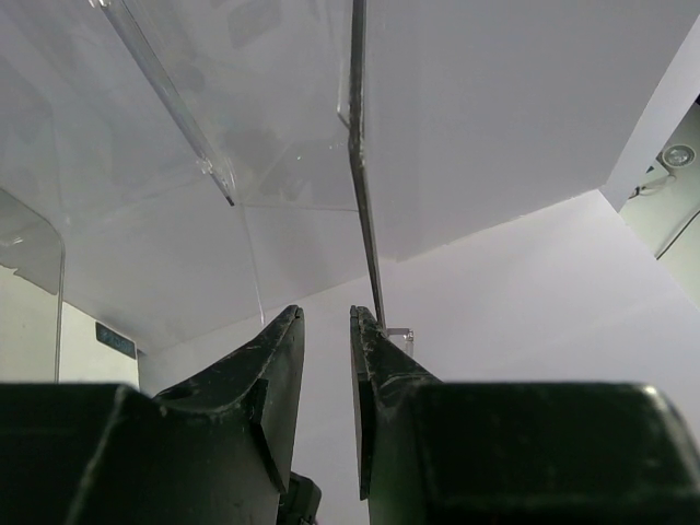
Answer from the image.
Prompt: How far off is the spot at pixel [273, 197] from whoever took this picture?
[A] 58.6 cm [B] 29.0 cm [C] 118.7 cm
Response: A

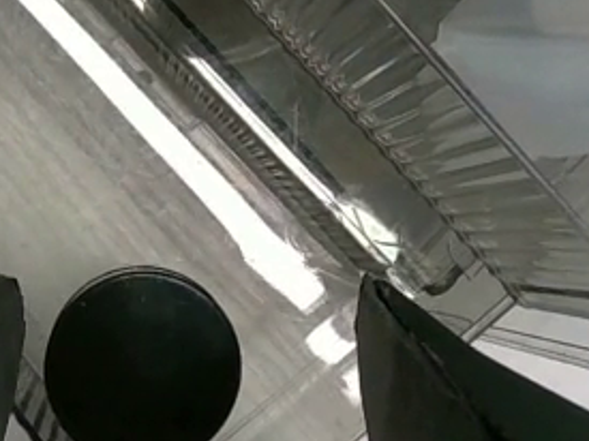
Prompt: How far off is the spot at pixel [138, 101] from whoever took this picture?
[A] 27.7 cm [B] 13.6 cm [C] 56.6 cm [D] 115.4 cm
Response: A

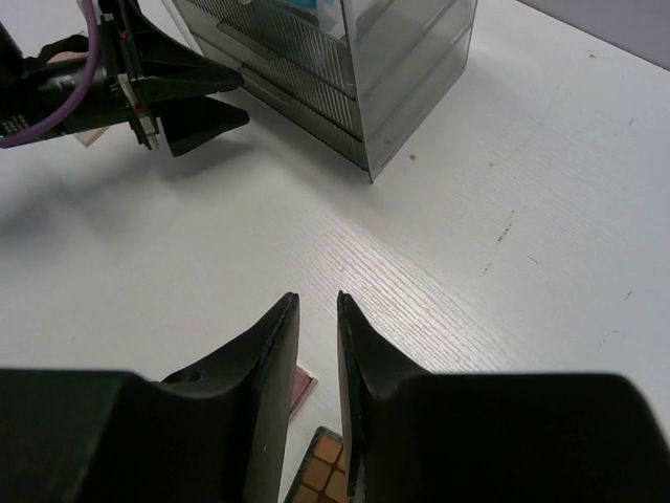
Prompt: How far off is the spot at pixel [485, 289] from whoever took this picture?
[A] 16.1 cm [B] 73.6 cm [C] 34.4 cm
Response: C

